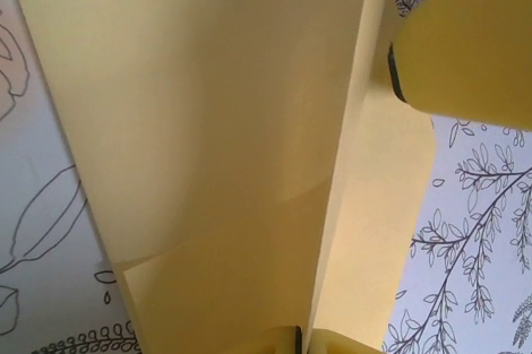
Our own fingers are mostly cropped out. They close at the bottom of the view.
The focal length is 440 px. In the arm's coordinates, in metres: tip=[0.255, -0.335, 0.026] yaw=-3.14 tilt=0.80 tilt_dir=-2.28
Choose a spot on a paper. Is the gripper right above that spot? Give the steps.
Paper: at (232, 121)
Spot straight below the gripper: (275, 342)
Error right in the image ~ -0.013 m
Error up in the image ~ 0.051 m
Image right, in the arm's axes = (cos(yaw), sin(yaw)) = (cos(-3.14), sin(-3.14)) = (-1.000, -0.002)
Image up, in the arm's axes = (-sin(yaw), cos(yaw)) = (0.002, -1.000)
Move = error right * image right + error up * image up = -0.013 * (-1.000, -0.002) + 0.051 * (0.002, -1.000) = (0.013, -0.051) m
New position = tip + move = (0.255, -0.335) + (0.013, -0.051) = (0.268, -0.386) m
Length of the move = sqrt(0.013**2 + (-0.051)**2) = 0.053 m
Lined up (within 0.02 m)? 0.053 >= 0.02, so no
